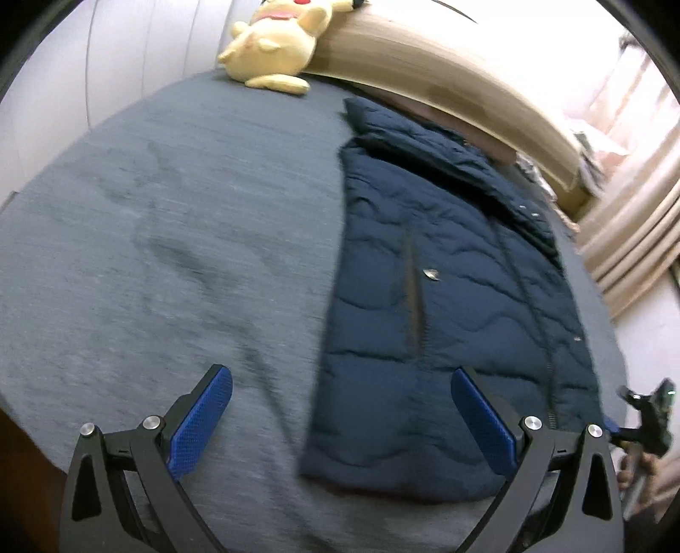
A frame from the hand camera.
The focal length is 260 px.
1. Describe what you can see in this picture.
A dark navy quilted garment lies spread out on a grey-covered bed, with a yellow plush toy at the far end, curtains on the right, another gripper at the right edge and two gripper fingers in the foreground.
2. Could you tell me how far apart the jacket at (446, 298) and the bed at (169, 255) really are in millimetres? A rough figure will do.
Roughly 197 mm.
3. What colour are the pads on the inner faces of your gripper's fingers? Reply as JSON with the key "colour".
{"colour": "blue"}
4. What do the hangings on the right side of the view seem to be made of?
They seem to be made of fabric.
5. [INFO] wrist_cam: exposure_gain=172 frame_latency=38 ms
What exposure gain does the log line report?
The log line reports an exposure gain of 172.
